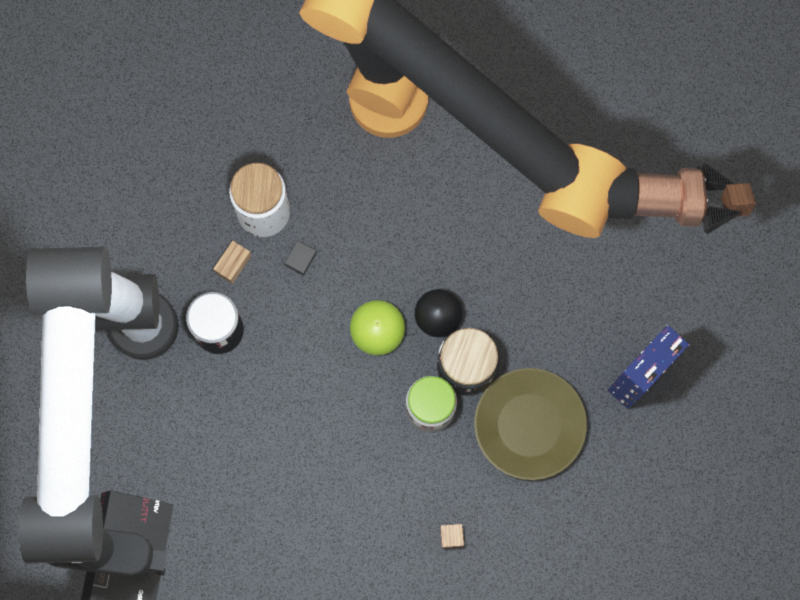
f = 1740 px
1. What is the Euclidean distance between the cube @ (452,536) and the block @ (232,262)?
1.7 feet.
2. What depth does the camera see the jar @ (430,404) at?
8.1 feet.
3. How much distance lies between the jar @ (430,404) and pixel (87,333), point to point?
2.1 feet.
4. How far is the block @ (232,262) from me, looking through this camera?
8.5 feet.
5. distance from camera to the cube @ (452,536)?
8.2 feet.
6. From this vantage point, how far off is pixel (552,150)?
7.7 feet.
